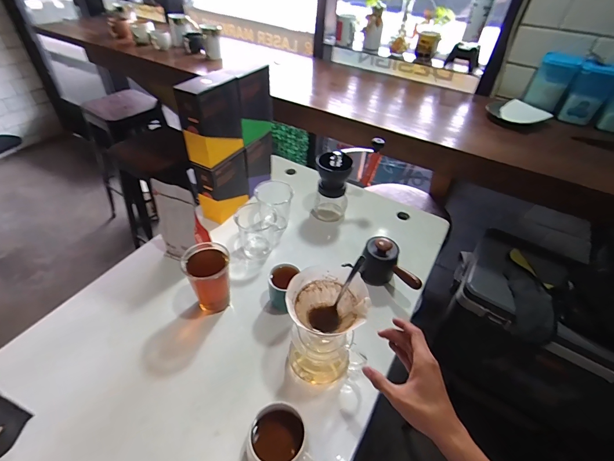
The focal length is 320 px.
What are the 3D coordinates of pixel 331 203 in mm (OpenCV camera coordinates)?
(66, -72, 864)

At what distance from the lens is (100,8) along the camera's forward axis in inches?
65.01

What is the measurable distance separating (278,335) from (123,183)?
1.105 m

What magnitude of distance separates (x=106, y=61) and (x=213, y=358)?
6.735 ft

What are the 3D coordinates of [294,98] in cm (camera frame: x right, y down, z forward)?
(-5.0, -52.5, 129.1)

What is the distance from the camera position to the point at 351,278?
49.3 centimetres

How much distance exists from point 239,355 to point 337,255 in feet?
1.155

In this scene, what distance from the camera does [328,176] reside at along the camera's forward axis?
0.753 meters

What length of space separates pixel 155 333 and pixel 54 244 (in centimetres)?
164.8

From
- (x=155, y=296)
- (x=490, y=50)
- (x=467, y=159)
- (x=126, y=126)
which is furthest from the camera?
(x=126, y=126)

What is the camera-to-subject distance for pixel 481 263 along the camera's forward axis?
901 mm

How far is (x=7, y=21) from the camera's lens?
1881 millimetres

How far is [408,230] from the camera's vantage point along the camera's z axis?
842mm

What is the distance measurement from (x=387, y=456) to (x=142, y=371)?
99.5cm

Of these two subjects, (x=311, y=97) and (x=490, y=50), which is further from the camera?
(x=311, y=97)

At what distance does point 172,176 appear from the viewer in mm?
1361

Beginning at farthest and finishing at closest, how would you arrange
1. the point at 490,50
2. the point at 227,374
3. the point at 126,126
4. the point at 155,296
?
the point at 126,126, the point at 490,50, the point at 155,296, the point at 227,374

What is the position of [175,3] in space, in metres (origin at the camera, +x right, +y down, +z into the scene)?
(-0.609, -1.050, 1.505)

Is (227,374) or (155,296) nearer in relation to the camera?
(227,374)

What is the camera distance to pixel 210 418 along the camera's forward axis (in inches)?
19.97

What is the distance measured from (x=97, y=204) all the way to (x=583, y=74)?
2.236 m

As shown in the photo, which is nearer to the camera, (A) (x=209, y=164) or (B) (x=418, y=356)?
(B) (x=418, y=356)

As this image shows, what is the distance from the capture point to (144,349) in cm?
56.3
